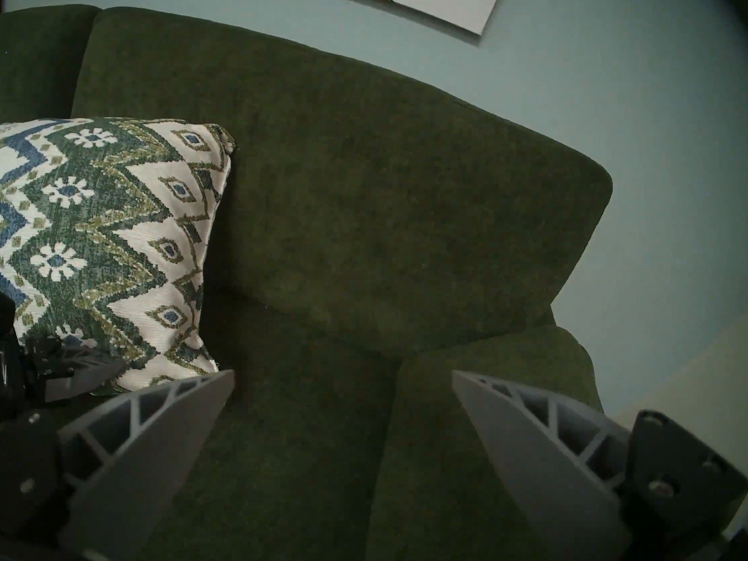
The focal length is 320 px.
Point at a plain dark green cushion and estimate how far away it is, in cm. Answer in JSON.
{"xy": [389, 213], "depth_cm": 49.1}
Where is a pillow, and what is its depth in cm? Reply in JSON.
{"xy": [83, 218], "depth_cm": 31.2}
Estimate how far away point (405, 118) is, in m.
0.460
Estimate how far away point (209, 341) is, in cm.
53.0
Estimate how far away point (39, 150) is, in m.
0.319
